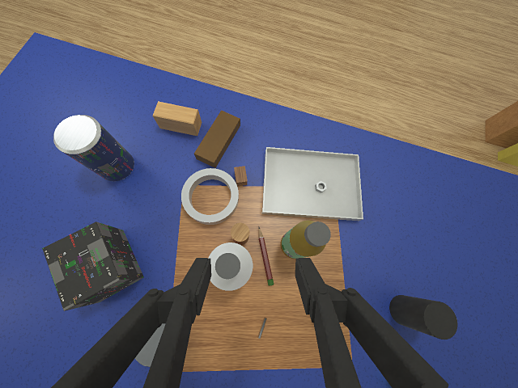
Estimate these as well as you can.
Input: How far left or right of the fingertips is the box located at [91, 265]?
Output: Left 225 mm
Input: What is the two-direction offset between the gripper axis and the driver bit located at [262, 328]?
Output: Right 13 mm / down 225 mm
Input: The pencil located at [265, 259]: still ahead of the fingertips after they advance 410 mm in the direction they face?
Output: Nope
